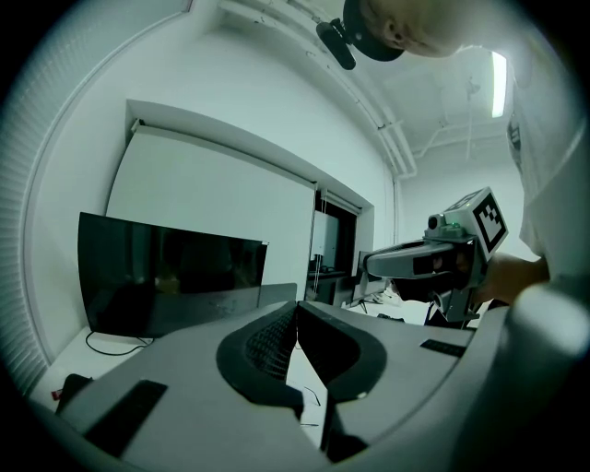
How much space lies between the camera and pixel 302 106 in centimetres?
93.0

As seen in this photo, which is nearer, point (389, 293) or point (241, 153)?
point (241, 153)

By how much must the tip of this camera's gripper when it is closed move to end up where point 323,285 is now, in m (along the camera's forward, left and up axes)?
(1.308, -0.279, -0.484)

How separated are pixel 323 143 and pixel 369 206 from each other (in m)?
1.008

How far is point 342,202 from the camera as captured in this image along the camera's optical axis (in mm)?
1497

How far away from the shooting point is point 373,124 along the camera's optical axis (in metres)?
1.420

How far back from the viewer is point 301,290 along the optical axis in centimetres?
106.8

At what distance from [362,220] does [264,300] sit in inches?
61.74

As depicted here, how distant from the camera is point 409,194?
229.2 centimetres

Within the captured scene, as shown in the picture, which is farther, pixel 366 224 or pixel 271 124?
pixel 366 224

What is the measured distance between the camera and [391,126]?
4.377ft

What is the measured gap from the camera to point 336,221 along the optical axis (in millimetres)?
1713

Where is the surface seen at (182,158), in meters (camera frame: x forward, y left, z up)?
(0.564, 0.605, 0.412)

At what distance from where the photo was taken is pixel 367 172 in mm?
1571

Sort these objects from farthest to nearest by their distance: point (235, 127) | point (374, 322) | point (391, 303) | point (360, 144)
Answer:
point (360, 144) > point (391, 303) > point (235, 127) > point (374, 322)

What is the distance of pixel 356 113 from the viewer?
1413mm

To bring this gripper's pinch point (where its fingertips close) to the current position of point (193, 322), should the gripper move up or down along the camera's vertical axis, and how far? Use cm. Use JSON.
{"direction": "down", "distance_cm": 23.4}

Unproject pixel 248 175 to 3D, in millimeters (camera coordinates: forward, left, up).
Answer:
(806, 299, 374)

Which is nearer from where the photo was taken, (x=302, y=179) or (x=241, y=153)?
(x=241, y=153)

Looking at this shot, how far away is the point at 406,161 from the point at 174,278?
3368 millimetres

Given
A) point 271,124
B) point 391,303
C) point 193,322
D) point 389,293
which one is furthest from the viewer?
point 389,293

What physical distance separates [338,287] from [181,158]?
129.7 cm

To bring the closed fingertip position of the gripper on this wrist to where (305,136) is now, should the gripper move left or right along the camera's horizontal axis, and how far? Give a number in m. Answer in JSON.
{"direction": "right", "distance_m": 0.063}

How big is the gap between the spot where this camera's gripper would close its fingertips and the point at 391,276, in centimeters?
10.5

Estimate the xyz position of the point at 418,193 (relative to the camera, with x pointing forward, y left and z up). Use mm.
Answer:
(2146, -2414, 827)

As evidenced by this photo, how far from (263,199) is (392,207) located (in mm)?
2391

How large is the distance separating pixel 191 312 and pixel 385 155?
3104 mm
